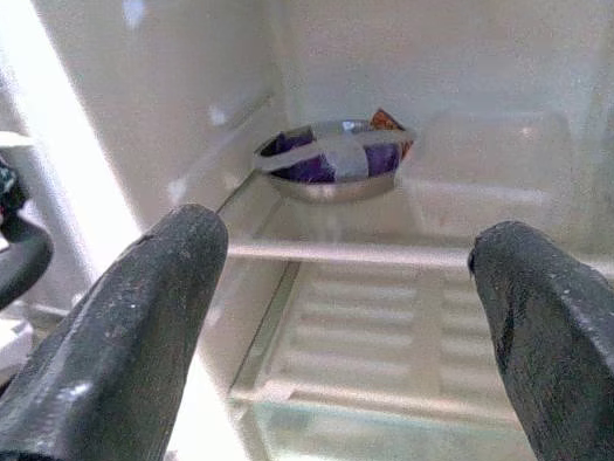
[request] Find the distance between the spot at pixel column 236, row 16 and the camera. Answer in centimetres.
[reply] 43.3
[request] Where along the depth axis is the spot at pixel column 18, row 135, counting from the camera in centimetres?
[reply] 23.7
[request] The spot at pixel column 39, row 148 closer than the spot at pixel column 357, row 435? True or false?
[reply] true
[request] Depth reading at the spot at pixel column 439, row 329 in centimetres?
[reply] 48.3
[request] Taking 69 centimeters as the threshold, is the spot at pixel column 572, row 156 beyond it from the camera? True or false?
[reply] false
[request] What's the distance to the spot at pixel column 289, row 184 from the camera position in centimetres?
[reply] 41.7
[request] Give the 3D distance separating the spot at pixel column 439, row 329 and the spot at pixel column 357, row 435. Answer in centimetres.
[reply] 13.2
